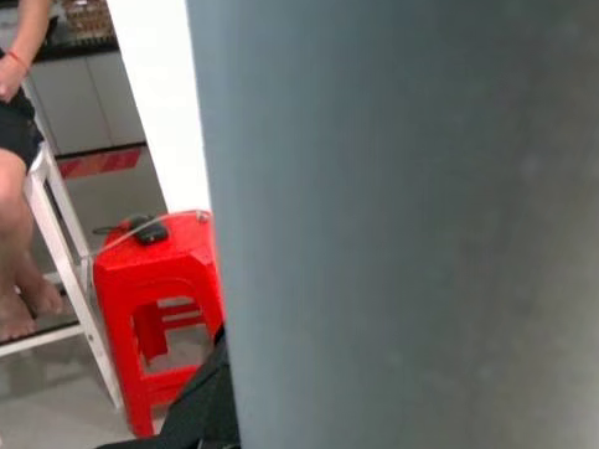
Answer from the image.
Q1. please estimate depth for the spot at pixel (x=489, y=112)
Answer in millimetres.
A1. About 40 mm.

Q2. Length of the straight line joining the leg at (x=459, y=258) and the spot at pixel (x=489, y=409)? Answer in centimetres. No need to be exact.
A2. About 2 cm.

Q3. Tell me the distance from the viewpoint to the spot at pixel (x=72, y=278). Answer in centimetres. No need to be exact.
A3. About 121 cm.

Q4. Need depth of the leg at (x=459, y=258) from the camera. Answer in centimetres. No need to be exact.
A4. About 4 cm.

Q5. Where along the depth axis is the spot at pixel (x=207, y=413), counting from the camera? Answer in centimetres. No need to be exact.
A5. About 7 cm.

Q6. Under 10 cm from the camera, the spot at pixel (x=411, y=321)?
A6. Yes.

